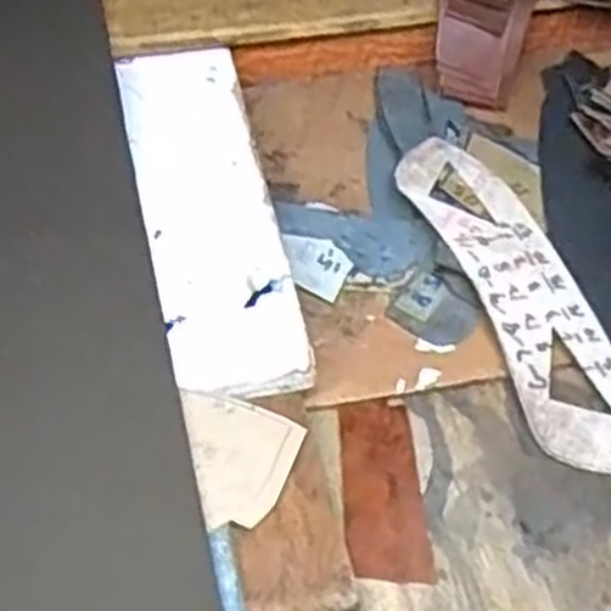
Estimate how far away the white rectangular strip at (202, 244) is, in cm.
64.7
